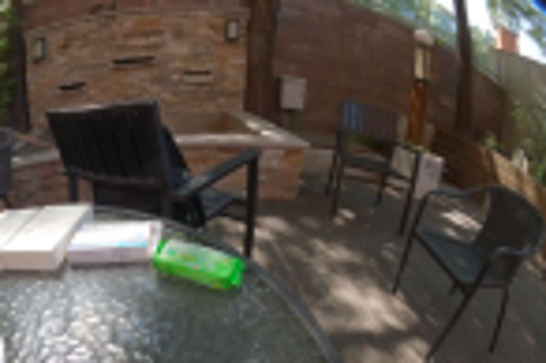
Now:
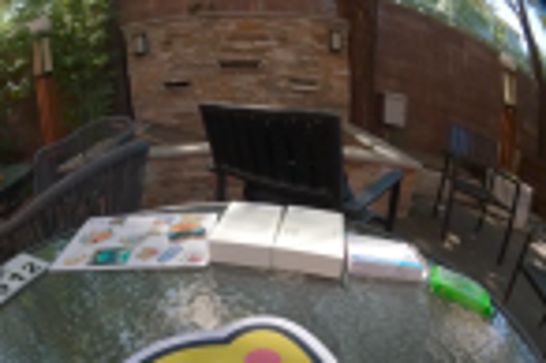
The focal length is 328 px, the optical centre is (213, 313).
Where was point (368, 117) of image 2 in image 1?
[263, 103]
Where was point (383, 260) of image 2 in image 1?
[102, 244]
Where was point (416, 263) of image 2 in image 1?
[143, 241]
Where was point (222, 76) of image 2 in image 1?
[116, 75]
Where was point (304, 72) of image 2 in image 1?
[199, 64]
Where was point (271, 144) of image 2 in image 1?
[100, 141]
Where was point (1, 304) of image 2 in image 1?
out of view
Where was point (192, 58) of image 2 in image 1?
[88, 59]
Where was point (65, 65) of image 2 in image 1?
out of view
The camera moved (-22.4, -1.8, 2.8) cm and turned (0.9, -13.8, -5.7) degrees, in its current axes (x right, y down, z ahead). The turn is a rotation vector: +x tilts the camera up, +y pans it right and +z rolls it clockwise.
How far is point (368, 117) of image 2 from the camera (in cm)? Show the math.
Same point in image 1: (263, 103)
Lens distortion: too large to triangulate
Depth by eye ≈ 305.0 cm
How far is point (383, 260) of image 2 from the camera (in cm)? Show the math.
Same point in image 1: (102, 244)
Lens distortion: too large to triangulate
Depth by eye ≈ 33.4 cm
